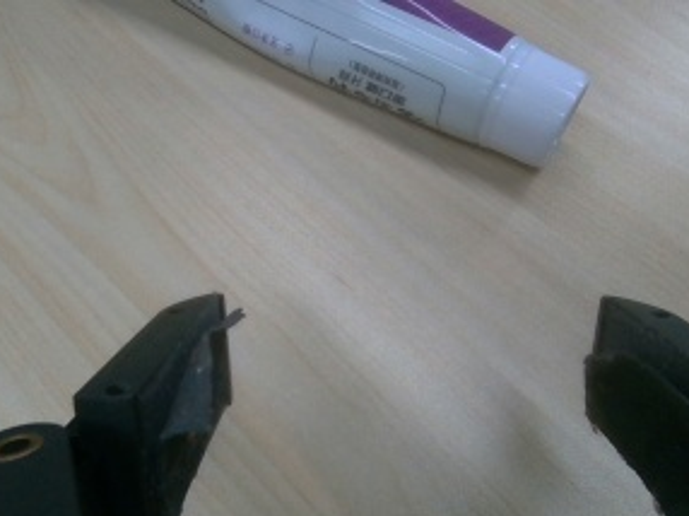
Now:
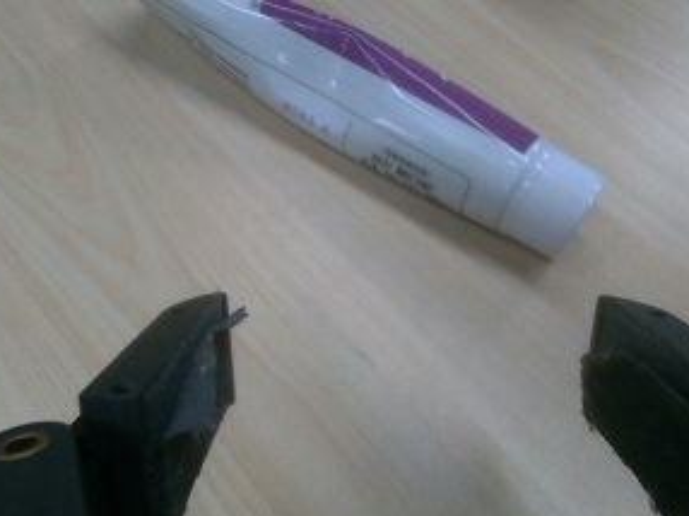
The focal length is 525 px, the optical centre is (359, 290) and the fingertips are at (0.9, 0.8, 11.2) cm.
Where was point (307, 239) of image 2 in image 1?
[276, 167]
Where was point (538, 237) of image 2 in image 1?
[520, 147]
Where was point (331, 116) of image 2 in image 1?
[294, 34]
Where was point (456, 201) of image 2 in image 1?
[431, 114]
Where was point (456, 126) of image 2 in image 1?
[424, 29]
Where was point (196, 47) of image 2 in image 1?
out of view
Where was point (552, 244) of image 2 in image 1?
[536, 153]
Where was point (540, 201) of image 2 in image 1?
[520, 105]
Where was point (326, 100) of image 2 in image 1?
[288, 17]
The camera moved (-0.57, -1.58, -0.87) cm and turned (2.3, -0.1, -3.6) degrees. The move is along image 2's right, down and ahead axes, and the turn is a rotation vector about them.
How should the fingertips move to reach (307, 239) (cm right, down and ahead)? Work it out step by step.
Match in image 1: (276, 167)
Lens distortion: small
With the camera's turn undone = (276, 167) rotated by (-2.3, 0.1, 3.6) degrees = (285, 184)
Disparity in y = 184 − 239 = -55 px
Pixels from centre = 184 − 290 = -106 px
Depth = (focal length × move down − pixels from centre × move ahead) / disparity = (525 × (-1.58) − (-106) × (-0.87)) / (-55) = (-829.5 − 92.22) / (-55) = -921.72 / (-55) = 16.8 cm
Right of the camera = (x − centre x) × depth / focal length = (307 − 359) × 16.8 / 525 = -1.7 cm
Down from the camera = (y − centre y) × depth / focal length = (239 − 290) × 16.8 / 525 = -1.6 cm
Offset = (right, down, depth) − fingertips = (-1.7, -1.6, 16.8) − (0.9, 0.8, 11.2) = (-2.6, -2.4, 5.6) cm
If I closed now, would that point be between the fingertips? no
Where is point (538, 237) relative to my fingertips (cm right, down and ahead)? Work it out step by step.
Match in image 1: (520, 147)
Lens distortion: small
With the camera's turn undone = (520, 147) rotated by (-2.3, 0.1, 3.6) degrees = (527, 180)
Disparity in y = 180 − 237 = -57 px
Pixels from centre = 180 − 290 = -110 px
Depth = (focal length × move down − pixels from centre × move ahead) / disparity = (525 × (-1.58) − (-110) × (-0.87)) / (-57) = (-829.5 − 95.7) / (-57) = -925.2 / (-57) = 16.2 cm
Right of the camera = (x − centre x) × depth / focal length = (538 − 359) × 16.2 / 525 = 5.5 cm
Down from the camera = (y − centre y) × depth / focal length = (237 − 290) × 16.2 / 525 = -1.6 cm
Offset = (right, down, depth) − fingertips = (5.5, -1.6, 16.2) − (0.9, 0.8, 11.2) = (4.6, -2.4, 5.0) cm
If I closed now, would that point be between the fingertips? no
